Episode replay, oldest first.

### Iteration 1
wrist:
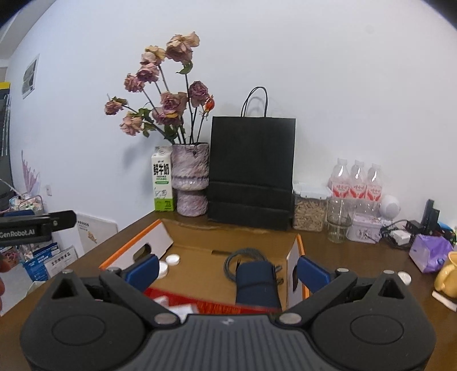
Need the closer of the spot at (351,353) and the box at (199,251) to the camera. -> Comparing how far the spot at (351,353) and the box at (199,251) are from the camera, the nearer is the spot at (351,353).
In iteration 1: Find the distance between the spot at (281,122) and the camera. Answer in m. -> The camera sees the spot at (281,122) at a depth of 0.535 m.
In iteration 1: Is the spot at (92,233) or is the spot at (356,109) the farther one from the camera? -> Given the spot at (92,233) and the spot at (356,109), the farther one from the lens is the spot at (92,233).

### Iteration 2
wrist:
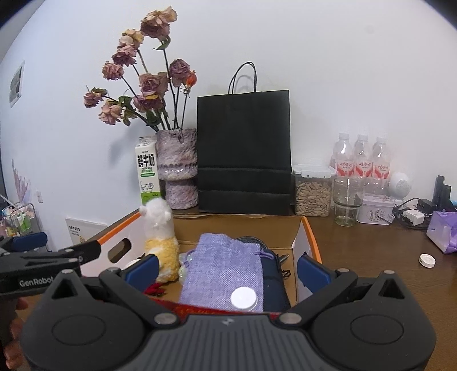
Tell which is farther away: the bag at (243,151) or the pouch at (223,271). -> Between the bag at (243,151) and the pouch at (223,271), the one lying at greater depth is the bag.
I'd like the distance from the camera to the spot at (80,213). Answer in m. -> The spot at (80,213) is at a depth of 0.977 m.
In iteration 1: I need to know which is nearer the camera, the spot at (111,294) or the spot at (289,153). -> Comparing how far the spot at (111,294) and the spot at (289,153) are from the camera, the nearer is the spot at (111,294).
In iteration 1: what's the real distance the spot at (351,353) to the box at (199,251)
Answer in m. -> The segment joining the spot at (351,353) and the box at (199,251) has a length of 0.480 m.

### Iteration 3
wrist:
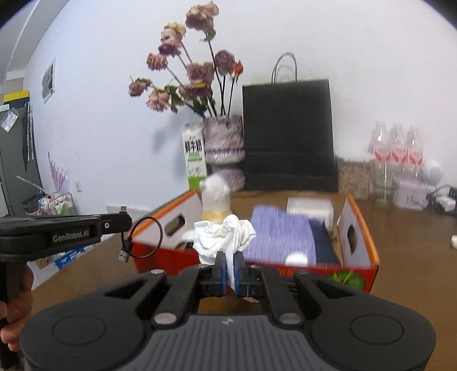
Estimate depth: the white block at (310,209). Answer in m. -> The distance from the camera to the white block at (310,209) is 0.347 m.
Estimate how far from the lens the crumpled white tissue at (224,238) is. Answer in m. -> The photo places the crumpled white tissue at (224,238) at a depth of 0.151 m.
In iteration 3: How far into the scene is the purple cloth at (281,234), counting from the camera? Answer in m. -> The distance from the camera to the purple cloth at (281,234) is 0.288 m.
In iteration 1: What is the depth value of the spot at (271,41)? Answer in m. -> Along the camera's viewing axis, the spot at (271,41) is 0.550 m out.
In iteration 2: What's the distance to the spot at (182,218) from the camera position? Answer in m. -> From the look of it, the spot at (182,218) is 0.419 m from the camera.
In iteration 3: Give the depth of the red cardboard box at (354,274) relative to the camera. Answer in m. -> The photo places the red cardboard box at (354,274) at a depth of 0.181 m.
